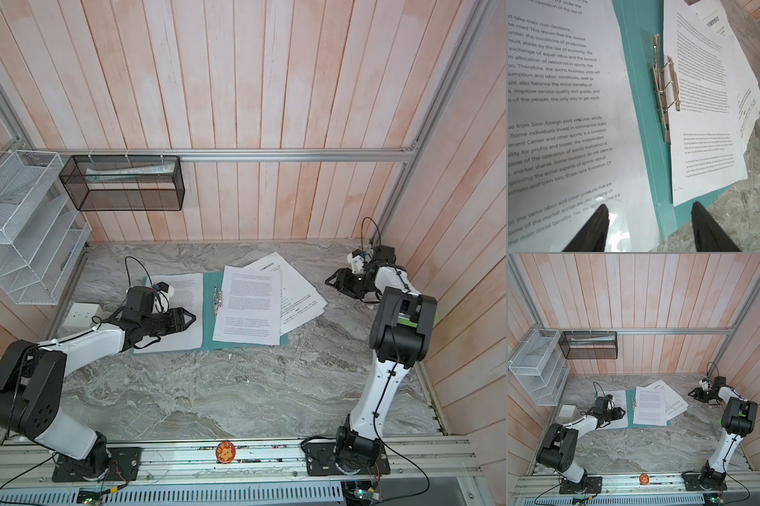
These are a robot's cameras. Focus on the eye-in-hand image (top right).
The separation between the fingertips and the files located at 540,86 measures 128 mm.
